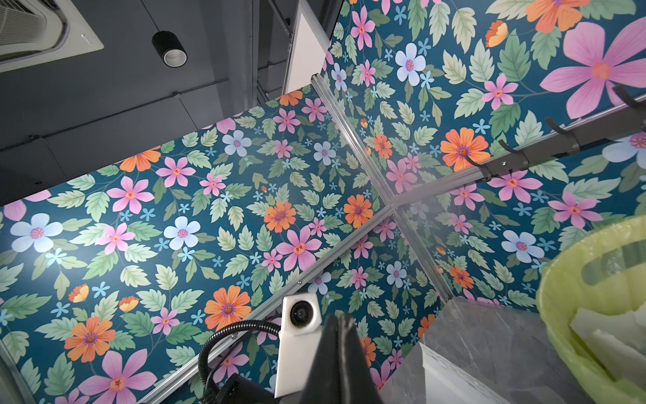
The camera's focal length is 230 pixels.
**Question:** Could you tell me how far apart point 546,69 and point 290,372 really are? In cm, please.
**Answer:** ~55.3 centimetres

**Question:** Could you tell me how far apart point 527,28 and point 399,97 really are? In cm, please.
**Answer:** ~29.2 centimetres

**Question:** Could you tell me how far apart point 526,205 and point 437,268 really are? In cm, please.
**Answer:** ~42.9 centimetres

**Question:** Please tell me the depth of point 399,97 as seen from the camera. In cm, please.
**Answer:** 62.8 centimetres, roughly.

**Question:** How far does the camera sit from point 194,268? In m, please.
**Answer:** Depth: 0.631 metres.

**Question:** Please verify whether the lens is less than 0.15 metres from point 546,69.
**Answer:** No.

